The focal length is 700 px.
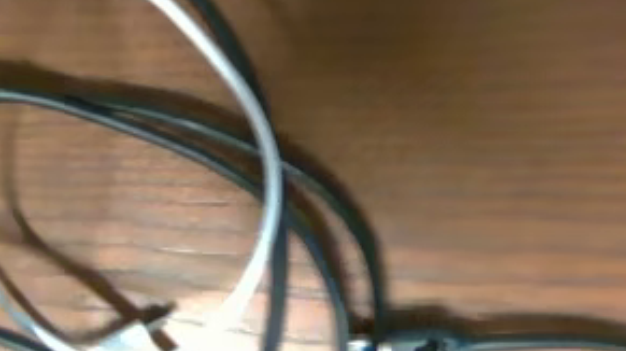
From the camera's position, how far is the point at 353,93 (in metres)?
0.20

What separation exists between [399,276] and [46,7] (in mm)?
130

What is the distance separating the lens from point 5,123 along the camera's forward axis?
0.660 feet

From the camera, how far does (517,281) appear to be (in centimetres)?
20.2

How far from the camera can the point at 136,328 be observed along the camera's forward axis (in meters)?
0.20

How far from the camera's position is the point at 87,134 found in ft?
0.66

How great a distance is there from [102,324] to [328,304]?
67 mm

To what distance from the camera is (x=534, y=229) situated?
7.97 inches

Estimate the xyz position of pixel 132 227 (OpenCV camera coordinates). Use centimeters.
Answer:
(-5.4, 1.5, 20.1)

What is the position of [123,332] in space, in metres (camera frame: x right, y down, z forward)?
(-0.056, 0.047, 0.201)

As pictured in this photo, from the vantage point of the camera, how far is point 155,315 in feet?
0.66

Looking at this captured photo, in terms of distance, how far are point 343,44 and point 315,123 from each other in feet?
0.08

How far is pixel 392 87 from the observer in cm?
20.2

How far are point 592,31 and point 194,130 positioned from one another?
11.2 cm

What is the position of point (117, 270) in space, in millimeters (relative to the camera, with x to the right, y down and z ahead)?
(-58, 28, 201)

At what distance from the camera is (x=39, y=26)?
201 mm

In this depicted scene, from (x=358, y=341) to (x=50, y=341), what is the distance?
3.58 inches

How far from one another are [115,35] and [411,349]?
12.4cm
